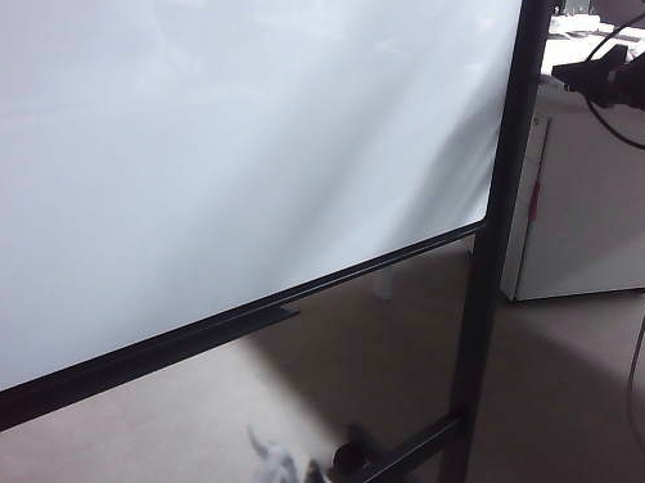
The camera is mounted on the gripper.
### For this image, determine the depth of the surface at (251, 125).
A: 280 mm B: 475 mm
B

### For this image, determine the depth of the surface at (605, 425).
A: 1315 mm B: 2478 mm C: 4670 mm D: 8798 mm
A

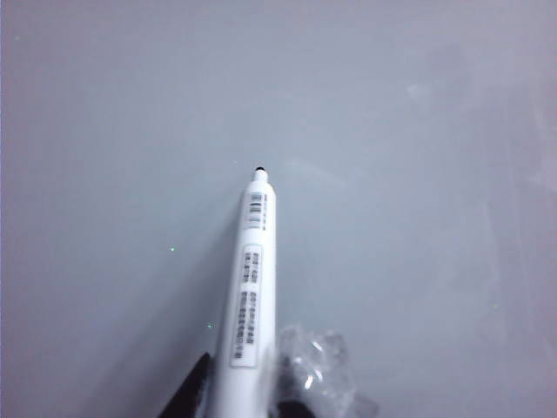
### For this image, determine the depth of the surface at (186, 398).
A: 82 mm B: 163 mm
A

### For this image, determine the depth of the surface at (180, 403).
A: 153 mm B: 43 mm C: 289 mm D: 81 mm
D

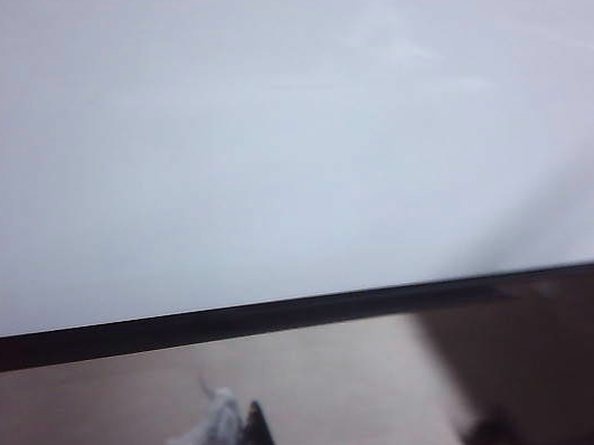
### For this image, determine the depth of the surface at (184, 198).
A: 840 mm B: 197 mm C: 407 mm
C

### For this image, determine the depth of the surface at (385, 98).
A: 402 mm B: 187 mm C: 87 mm
A

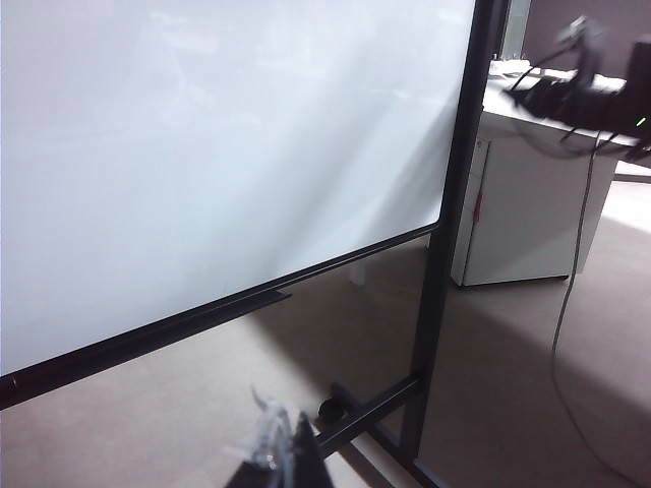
### For this image, determine the depth of the surface at (264, 367).
A: 1388 mm B: 5973 mm C: 2879 mm D: 12394 mm
A

### For this image, determine the depth of the surface at (578, 454).
A: 1145 mm B: 2107 mm
A

